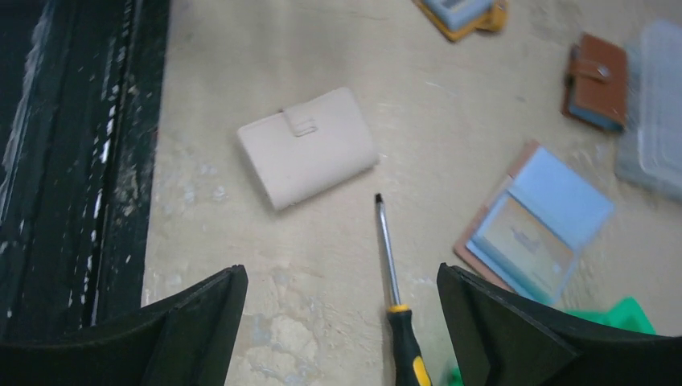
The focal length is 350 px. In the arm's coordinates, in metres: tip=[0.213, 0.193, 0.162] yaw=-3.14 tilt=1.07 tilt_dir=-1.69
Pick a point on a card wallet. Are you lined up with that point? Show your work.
Card wallet: at (595, 94)
Where the gripper would land if lowered straight down: (306, 271)
Offset right in the picture ≈ 0.312 m
Offset up in the picture ≈ 0.193 m
Picture right, in the arm's axes = (cos(yaw), sin(yaw)) = (cos(-3.14), sin(-3.14)) = (-1.000, -0.002)
Picture up, in the arm's axes = (-sin(yaw), cos(yaw)) = (0.002, -1.000)
Move = offset right * picture right + offset up * picture up = 0.312 * (-1.000, -0.002) + 0.193 * (0.002, -1.000) = (-0.312, -0.194) m
New position = tip + move = (0.213, 0.193) + (-0.312, -0.194) = (-0.099, -0.001) m
Length of the move = sqrt((-0.312)^2 + (-0.194)^2) = 0.367 m
Lined up (within 0.02 m)? 0.367 >= 0.02, so no
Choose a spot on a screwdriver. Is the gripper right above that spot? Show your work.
Screwdriver: at (410, 370)
Where the gripper would land if lowered straight down: (306, 271)
Offset right in the picture ≈ 0.078 m
Offset up in the picture ≈ -0.074 m
Picture right, in the arm's axes = (cos(yaw), sin(yaw)) = (cos(-3.14), sin(-3.14)) = (-1.000, -0.002)
Picture up, in the arm's axes = (-sin(yaw), cos(yaw)) = (0.002, -1.000)
Move = offset right * picture right + offset up * picture up = 0.078 * (-1.000, -0.002) + (-0.074) * (0.002, -1.000) = (-0.078, 0.074) m
New position = tip + move = (0.213, 0.193) + (-0.078, 0.074) = (0.135, 0.267) m
Length of the move = sqrt((-0.078)^2 + 0.074^2) = 0.108 m
Lined up (within 0.02 m)? 0.108 >= 0.02, so no
